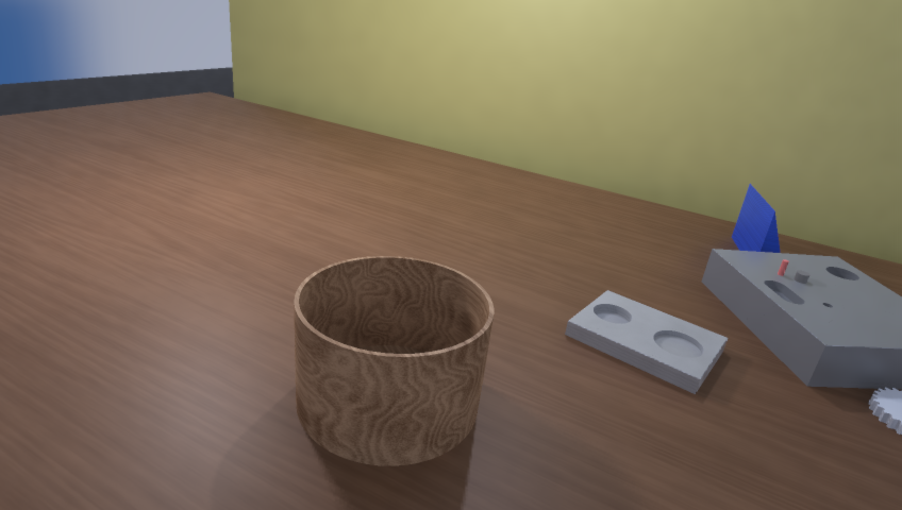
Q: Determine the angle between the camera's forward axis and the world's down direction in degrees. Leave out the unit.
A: 65
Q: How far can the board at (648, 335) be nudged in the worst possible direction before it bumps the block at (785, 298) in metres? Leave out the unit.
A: 0.050
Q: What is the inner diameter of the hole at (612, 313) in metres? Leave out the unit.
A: 0.035
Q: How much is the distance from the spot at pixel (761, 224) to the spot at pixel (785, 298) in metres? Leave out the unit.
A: 0.163
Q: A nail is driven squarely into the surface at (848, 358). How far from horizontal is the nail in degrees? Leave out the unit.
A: 0
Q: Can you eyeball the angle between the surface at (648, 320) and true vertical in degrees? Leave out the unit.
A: 90
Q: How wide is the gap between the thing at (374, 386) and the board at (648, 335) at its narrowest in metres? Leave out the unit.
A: 0.118
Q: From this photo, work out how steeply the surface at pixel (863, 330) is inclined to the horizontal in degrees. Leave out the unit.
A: 0
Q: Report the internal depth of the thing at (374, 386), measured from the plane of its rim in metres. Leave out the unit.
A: 0.079
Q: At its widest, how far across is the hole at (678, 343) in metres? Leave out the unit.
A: 0.042
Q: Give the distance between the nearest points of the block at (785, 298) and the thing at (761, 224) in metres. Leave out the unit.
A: 0.024
